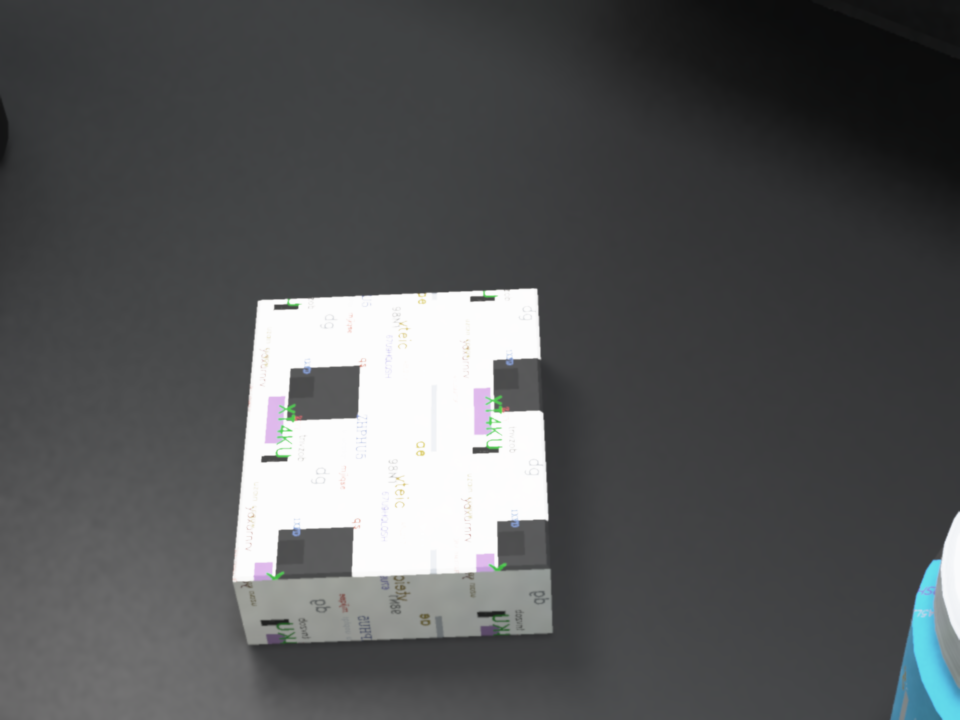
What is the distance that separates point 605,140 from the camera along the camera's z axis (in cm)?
57.8

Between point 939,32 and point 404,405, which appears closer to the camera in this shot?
point 404,405

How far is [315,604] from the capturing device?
0.446 meters

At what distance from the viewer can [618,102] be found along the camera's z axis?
0.589m

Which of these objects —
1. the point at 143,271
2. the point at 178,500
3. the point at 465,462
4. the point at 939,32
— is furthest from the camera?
the point at 939,32

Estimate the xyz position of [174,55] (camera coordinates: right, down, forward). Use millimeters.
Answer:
(-99, -99, 616)

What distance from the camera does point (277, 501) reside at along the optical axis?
453 millimetres

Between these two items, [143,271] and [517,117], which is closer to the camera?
[143,271]

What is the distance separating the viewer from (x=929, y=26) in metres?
0.586

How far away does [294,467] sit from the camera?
0.460 meters

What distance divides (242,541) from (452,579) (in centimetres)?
5.0

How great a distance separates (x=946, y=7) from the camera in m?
0.563

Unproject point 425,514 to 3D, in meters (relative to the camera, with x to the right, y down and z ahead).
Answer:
(-0.013, 0.037, 0.449)

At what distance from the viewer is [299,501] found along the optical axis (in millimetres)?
453

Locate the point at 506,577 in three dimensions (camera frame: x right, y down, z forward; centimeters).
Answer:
(0.6, 5.0, 43.9)

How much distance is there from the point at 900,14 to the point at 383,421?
0.231m

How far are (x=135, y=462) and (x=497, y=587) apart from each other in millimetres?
114

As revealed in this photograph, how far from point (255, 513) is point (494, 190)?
15.4 cm

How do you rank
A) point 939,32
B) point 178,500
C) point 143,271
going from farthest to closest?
point 939,32, point 143,271, point 178,500

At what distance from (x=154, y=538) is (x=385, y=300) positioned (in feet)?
0.280

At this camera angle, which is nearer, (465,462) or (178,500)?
(465,462)

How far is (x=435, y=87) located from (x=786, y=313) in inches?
5.64

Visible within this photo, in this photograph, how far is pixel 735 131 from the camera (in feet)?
1.895
